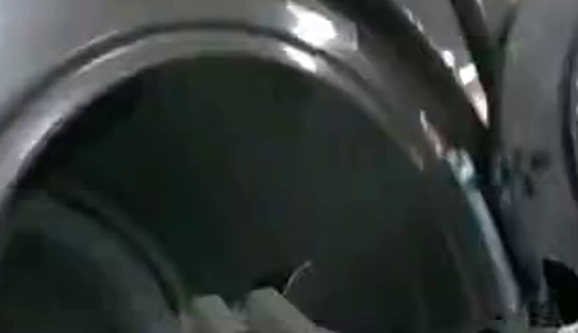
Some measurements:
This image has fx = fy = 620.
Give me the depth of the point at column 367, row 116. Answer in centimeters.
44.4 centimeters

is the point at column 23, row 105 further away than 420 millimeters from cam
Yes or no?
no

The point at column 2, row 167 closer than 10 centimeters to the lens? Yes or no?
no

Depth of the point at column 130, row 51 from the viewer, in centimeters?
35.1 centimeters

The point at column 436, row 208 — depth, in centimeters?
47.2 centimeters

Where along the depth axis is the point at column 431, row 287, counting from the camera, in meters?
0.473 meters

